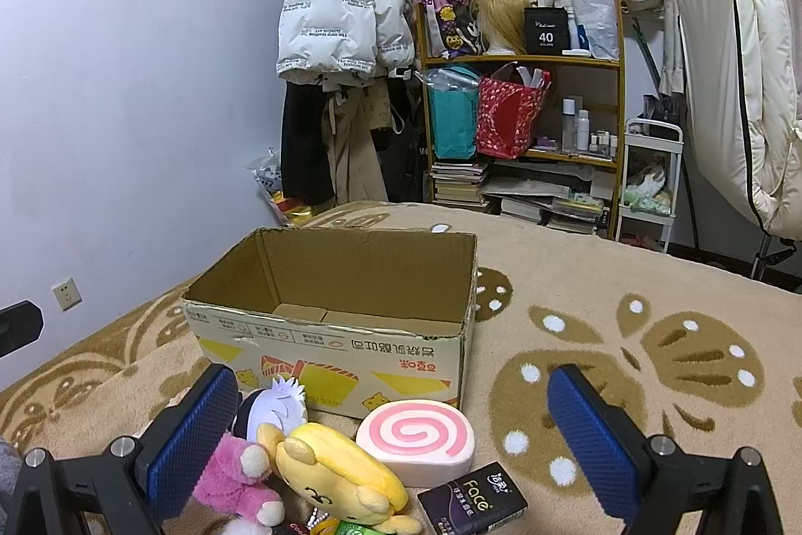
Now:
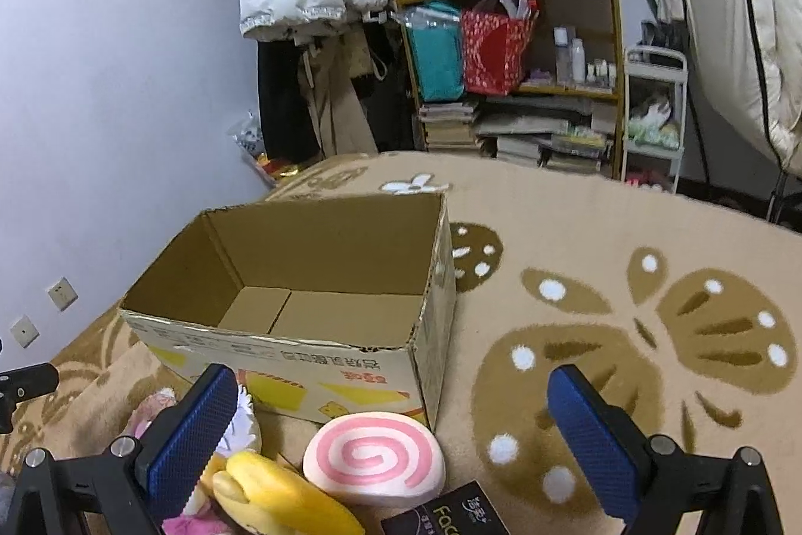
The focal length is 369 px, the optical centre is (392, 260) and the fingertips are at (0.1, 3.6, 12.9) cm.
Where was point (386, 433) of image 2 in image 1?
[429, 415]
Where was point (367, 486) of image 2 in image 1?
[412, 456]
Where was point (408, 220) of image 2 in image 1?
[443, 255]
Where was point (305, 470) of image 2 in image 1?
[359, 443]
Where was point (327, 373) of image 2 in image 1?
[386, 361]
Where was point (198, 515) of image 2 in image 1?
[252, 483]
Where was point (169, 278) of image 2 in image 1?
[220, 283]
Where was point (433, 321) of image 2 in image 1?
[468, 329]
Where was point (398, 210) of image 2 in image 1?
[438, 244]
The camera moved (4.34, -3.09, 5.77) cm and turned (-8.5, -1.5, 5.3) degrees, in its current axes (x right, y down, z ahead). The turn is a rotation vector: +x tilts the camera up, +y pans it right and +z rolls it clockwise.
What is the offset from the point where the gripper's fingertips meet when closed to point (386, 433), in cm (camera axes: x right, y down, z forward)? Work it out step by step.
Match in image 1: (429, 415)
Lens distortion: small
With the camera's turn undone = (429, 415) rotated by (8.5, 1.5, -5.3) degrees = (448, 350)
Parallax in y = 350 - 433 = -83 px
Pixels from centre = 350 - 260 = 90 px
Depth = (focal length × move down - pixels from centre × move ahead) / parallax = (369 × (-3.09) - 90 × 5.77) / (-83) = (-1140.21 - 519.3) / (-83) = -1659.51 / (-83) = 20.0 cm
Right of the camera ≈ -0.4 cm
Down from the camera ≈ 10.2 cm
Offset = (right, down, depth) - fingertips = (-0.4, 10.2, 20.0) - (0.1, 3.6, 12.9) = (-0.5, 6.6, 7.1) cm
Between the fingers? no
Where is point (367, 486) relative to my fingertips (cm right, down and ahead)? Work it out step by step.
Match in image 1: (412, 456)
Lens distortion: too large to triangulate
Depth ≈ 17.2 cm
Right of the camera ≈ -1.4 cm
Down from the camera ≈ 12.2 cm
Offset = (right, down, depth) - fingertips = (-1.4, 12.2, 17.2) - (0.1, 3.6, 12.9) = (-1.5, 8.6, 4.3) cm
Between the fingers? no
